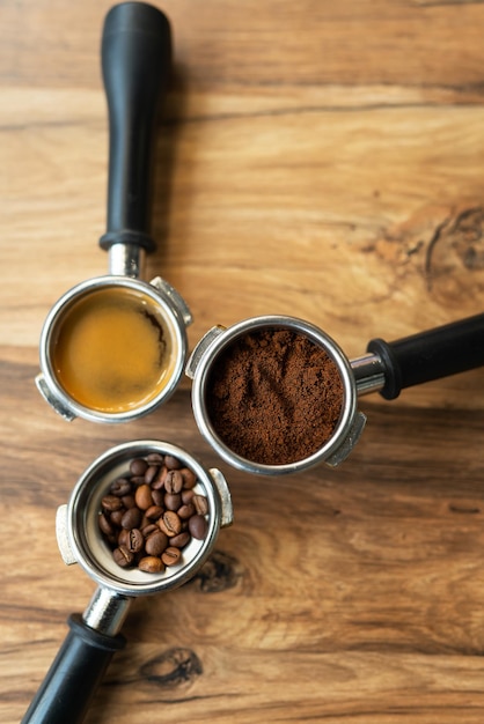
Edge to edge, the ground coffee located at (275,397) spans 5.6 cm.
